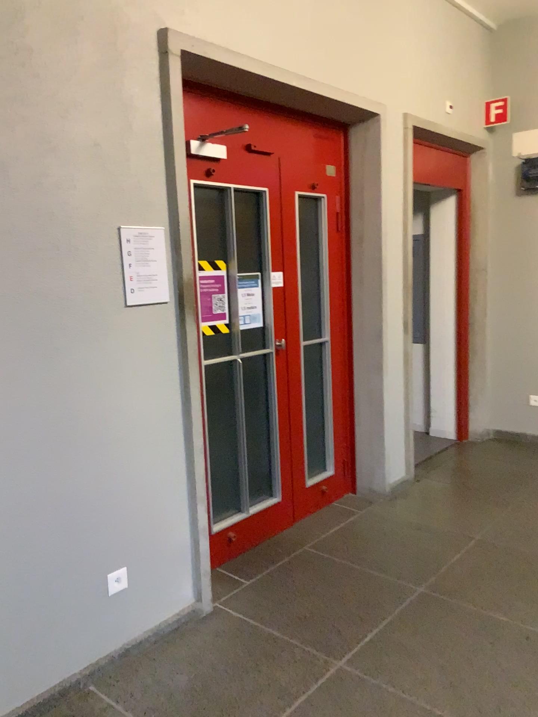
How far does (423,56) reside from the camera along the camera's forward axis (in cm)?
389

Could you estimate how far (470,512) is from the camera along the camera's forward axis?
359 centimetres

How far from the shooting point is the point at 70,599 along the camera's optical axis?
2.17 m

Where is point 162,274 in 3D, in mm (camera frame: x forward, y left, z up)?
(2393, 425, 307)

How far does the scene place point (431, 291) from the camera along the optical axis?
4.87m

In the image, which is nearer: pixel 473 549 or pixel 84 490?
pixel 84 490

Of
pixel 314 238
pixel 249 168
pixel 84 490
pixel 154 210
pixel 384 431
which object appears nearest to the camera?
pixel 84 490

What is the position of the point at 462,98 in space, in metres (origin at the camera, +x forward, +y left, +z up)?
(4.37, -1.43, 1.86)

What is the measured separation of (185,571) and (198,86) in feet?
7.11

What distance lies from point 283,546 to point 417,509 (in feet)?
3.07

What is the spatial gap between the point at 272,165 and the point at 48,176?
4.82ft

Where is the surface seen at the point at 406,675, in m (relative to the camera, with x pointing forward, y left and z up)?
(2.20, -0.51, -1.21)

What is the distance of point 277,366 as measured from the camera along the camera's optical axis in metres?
3.31

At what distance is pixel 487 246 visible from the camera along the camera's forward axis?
15.8 ft

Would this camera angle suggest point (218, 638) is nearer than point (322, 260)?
Yes

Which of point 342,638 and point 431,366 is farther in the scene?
point 431,366

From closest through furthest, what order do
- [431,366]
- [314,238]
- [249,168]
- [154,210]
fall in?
[154,210], [249,168], [314,238], [431,366]

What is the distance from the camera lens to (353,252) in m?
3.69

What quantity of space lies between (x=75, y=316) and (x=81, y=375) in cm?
21

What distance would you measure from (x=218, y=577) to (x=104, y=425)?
1.13 m

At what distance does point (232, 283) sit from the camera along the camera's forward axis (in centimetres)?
311

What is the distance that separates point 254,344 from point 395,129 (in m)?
1.66

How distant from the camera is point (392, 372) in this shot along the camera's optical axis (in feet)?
12.5
